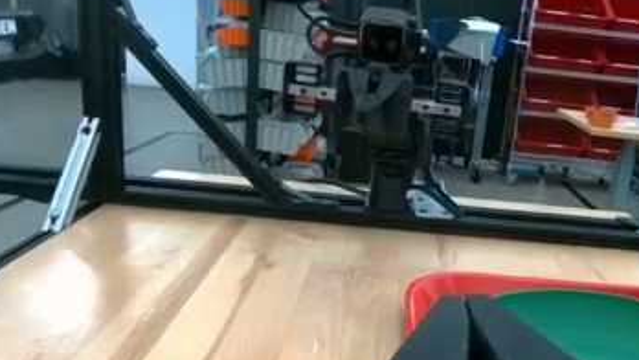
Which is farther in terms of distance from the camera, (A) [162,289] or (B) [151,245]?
(B) [151,245]

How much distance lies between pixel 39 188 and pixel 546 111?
3639mm

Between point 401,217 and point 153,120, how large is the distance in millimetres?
3963

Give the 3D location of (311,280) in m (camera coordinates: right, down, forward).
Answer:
(-0.006, 0.098, 0.588)

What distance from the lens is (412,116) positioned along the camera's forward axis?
629 millimetres

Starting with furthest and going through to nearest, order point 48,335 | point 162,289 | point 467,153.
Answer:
point 467,153 → point 162,289 → point 48,335

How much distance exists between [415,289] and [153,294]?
0.756 feet

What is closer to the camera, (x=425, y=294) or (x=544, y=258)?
(x=425, y=294)

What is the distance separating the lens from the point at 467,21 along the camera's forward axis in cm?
382.4

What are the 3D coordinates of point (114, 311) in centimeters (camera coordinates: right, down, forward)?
(-16.5, 10.8, 51.0)

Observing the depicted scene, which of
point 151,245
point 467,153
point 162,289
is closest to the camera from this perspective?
point 162,289

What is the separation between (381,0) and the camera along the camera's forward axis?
623mm

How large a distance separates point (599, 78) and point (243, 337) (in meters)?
3.89

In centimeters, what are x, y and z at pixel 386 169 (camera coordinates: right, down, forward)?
(8.5, -1.2, 74.4)

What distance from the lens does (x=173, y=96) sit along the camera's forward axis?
74.4 cm

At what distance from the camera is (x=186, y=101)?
2.436 feet

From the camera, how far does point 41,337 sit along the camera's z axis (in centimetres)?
46.7

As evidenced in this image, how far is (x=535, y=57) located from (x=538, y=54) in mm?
61

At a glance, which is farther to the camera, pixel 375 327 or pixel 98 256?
pixel 98 256

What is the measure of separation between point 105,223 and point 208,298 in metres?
0.24

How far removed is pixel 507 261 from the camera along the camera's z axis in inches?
26.00

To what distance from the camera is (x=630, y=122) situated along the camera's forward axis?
2.35 meters

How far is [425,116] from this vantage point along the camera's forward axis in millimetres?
589
